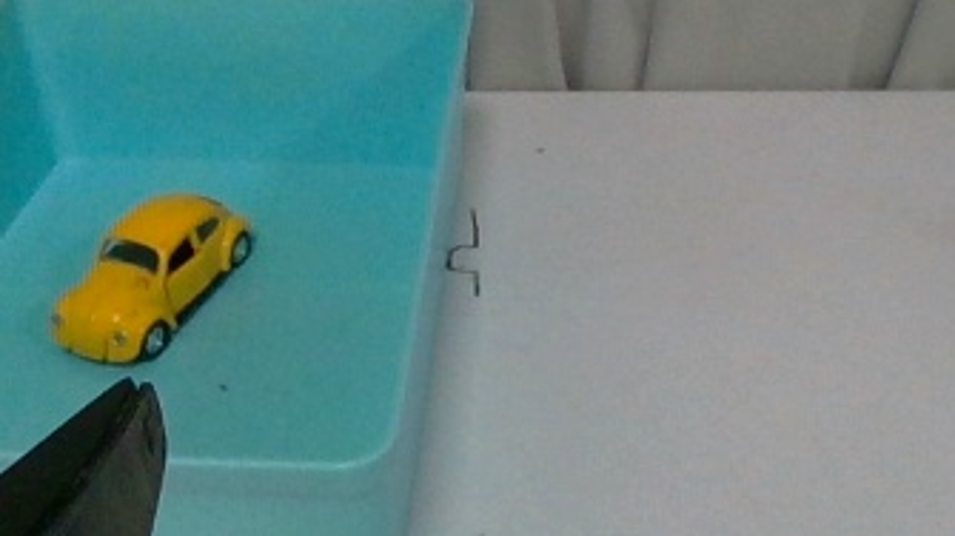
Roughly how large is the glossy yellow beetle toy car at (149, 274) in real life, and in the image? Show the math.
Real size ≈ 8.3 cm
Endpoints: (80, 352), (214, 204)
Size in pixels = √((214 − 80)² + (352 − 204)²) = 200 px
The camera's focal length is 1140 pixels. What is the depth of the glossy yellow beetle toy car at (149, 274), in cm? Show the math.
Distance from the camera = focal length × real size ÷ size in pixels = 1140 × 8.3 ÷ 200 = 47.3 cm
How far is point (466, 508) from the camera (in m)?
0.416
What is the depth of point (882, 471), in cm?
43.7
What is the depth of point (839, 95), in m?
0.704
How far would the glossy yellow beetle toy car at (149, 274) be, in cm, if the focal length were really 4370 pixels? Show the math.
Distance from the camera = focal length × real size ÷ size in pixels = 4370 × 8.3 ÷ 200 = 181.4 cm
